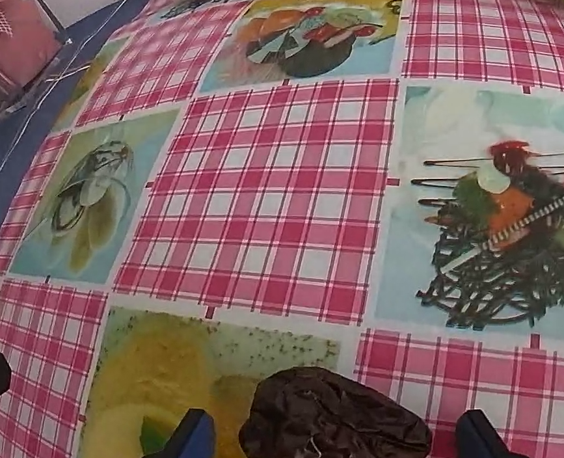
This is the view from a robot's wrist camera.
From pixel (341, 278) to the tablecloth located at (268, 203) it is 5.0 cm.
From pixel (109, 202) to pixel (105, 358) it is 9.2 cm.
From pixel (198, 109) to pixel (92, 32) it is 32.9 cm.
